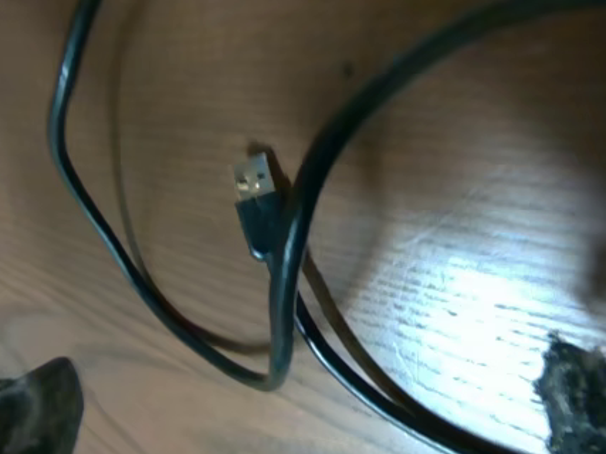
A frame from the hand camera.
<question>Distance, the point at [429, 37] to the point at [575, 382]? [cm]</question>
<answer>Straight line: 8.4 centimeters.</answer>
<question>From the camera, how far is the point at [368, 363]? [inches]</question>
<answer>Close to 5.9 inches.</answer>
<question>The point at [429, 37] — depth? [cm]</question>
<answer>Around 11.6 centimeters.</answer>
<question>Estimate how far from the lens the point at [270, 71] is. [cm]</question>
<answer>About 14.3 centimeters from the camera.</answer>
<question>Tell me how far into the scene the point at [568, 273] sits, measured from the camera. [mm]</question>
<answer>That's 111 millimeters.</answer>
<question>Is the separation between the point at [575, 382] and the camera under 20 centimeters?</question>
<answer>Yes.</answer>
